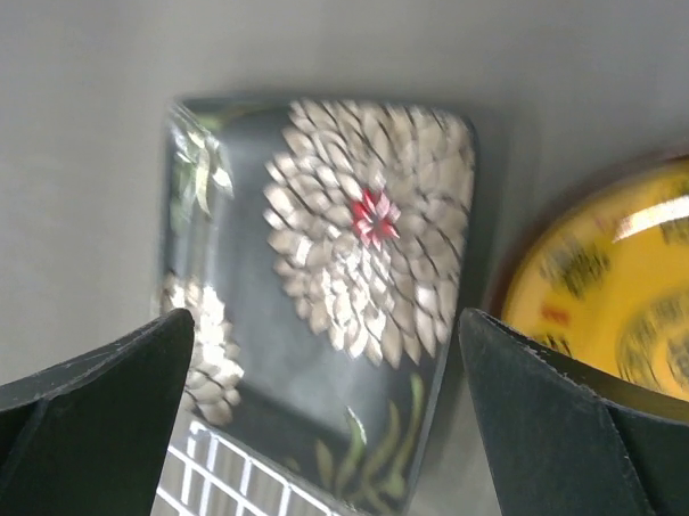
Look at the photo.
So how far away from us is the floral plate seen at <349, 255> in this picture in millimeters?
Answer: 230
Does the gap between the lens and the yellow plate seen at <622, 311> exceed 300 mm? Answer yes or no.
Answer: No
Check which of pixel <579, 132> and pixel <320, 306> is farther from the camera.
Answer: pixel <320, 306>
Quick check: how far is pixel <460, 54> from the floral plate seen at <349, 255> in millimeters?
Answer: 108
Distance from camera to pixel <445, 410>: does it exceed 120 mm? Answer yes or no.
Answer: Yes
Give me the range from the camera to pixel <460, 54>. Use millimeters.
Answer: 200
